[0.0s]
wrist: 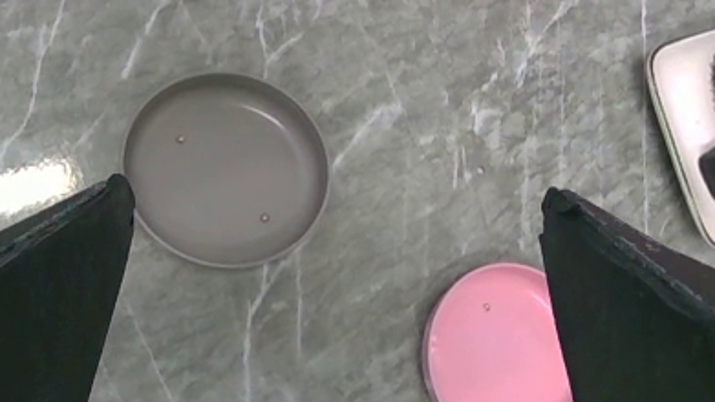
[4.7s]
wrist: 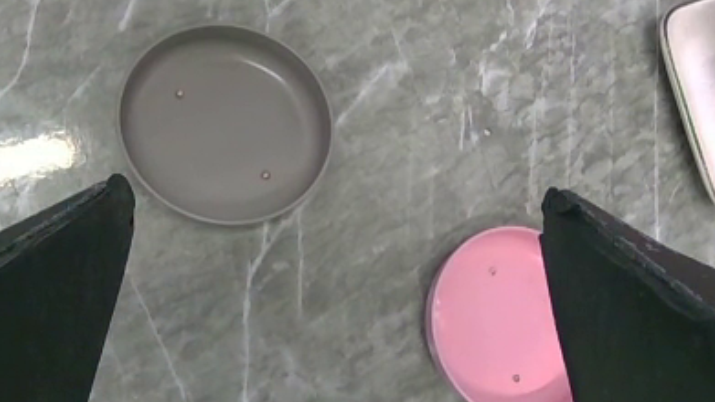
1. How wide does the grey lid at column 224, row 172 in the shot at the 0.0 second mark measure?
11.3 centimeters
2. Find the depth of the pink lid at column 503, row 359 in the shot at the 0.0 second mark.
44.5 centimeters
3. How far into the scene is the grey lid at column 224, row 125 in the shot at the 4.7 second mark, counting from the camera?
39.3 centimeters
